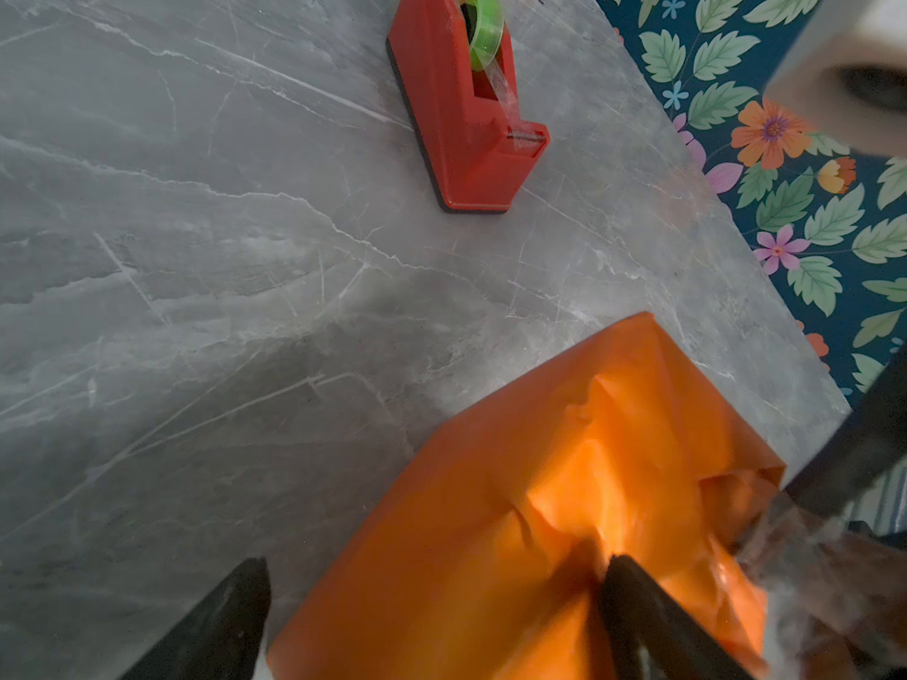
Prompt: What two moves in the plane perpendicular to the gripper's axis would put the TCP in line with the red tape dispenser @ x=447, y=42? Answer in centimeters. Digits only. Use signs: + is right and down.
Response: 0.3, -13.4

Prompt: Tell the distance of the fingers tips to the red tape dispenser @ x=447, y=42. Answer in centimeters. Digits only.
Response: 26.7

